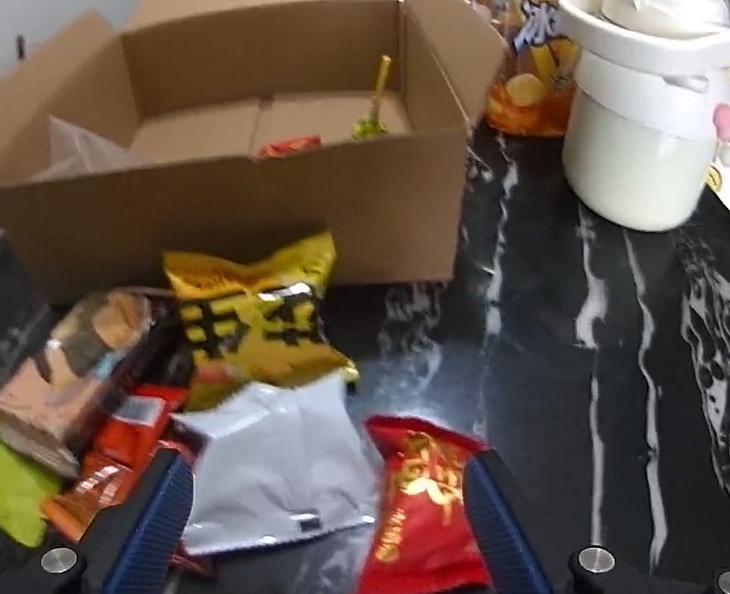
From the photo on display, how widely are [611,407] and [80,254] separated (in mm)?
266

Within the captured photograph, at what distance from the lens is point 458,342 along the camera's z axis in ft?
0.766

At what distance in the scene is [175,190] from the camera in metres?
0.201

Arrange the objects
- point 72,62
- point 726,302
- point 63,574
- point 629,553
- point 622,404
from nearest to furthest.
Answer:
point 63,574 → point 629,553 → point 622,404 → point 726,302 → point 72,62

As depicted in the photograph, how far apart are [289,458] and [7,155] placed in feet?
0.708

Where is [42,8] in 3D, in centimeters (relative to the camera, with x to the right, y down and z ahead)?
(-38.3, -36.1, 45.4)

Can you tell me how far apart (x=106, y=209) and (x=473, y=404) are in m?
0.184

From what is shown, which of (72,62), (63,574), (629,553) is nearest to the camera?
(63,574)

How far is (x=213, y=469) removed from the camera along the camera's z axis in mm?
163

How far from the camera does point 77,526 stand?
157mm

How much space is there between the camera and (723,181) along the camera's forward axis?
29.7 centimetres

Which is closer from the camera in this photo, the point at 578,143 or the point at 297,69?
the point at 578,143

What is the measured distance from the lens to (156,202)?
8.06 inches

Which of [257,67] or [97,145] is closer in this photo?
[97,145]

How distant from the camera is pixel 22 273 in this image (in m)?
0.278

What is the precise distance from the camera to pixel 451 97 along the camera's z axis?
0.230m

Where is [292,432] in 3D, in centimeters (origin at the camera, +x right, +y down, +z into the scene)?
(-2.5, 4.8, 17.5)

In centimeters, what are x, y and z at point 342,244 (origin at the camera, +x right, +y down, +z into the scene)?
(-1.0, -2.4, 23.5)

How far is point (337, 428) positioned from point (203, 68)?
34.0 cm

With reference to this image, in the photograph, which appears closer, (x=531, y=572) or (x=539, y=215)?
(x=531, y=572)

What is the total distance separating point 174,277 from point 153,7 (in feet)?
1.040

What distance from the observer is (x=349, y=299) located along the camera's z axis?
253mm

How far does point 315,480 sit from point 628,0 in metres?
0.266
